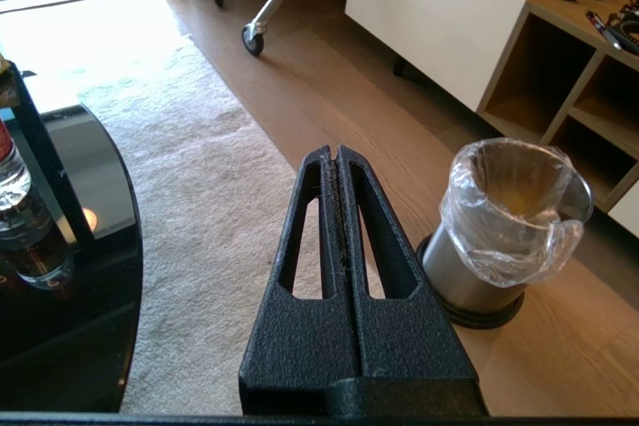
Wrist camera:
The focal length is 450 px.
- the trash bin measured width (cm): 20.4
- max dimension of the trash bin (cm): 36.7
